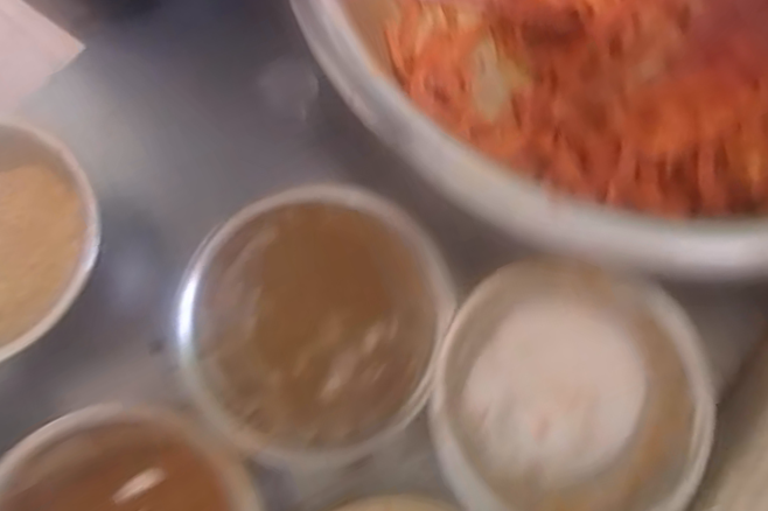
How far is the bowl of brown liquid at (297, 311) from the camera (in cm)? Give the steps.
Edges: (314, 184), (314, 472)
True size ≈ 21.1 cm
Apparent size = 472 - 184 = 288 px
Focal length ≈ 720 px
Distance = focal length × true size / apparent size = 720 × 21.1 / 288 = 52.8 cm
